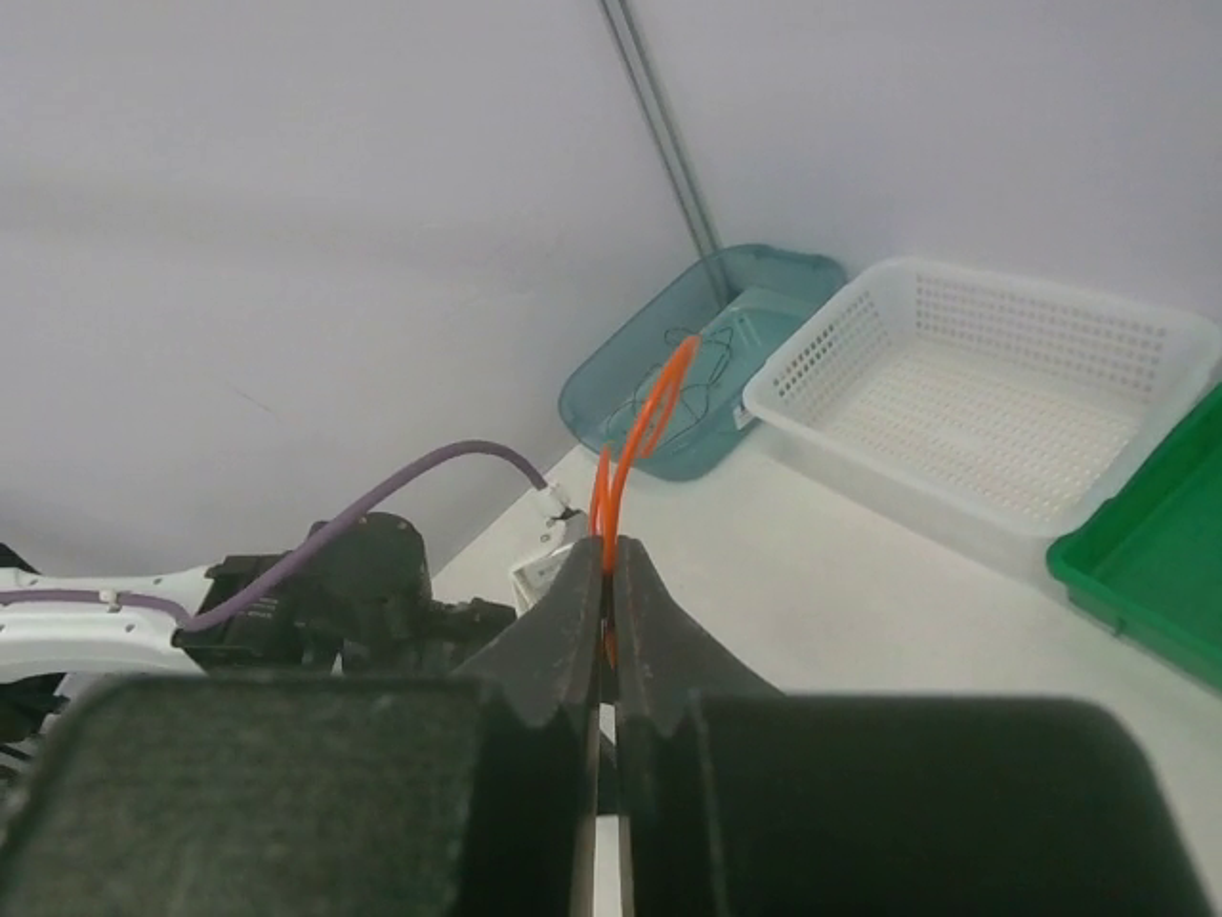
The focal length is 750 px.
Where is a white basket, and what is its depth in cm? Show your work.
Pixel: (978, 405)
Opposite edges: (909, 523), (1028, 280)
Apparent span = √((1028 − 909)² + (523 − 280)²) = 271 px
Physical span ≈ 27.4 cm
Depth = focal length × physical span / apparent span = 750 × 27.4 / 271 = 75.8 cm
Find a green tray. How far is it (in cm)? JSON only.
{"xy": [1138, 568], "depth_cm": 61.5}
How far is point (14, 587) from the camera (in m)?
0.453
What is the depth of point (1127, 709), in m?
0.556
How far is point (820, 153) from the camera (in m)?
0.820
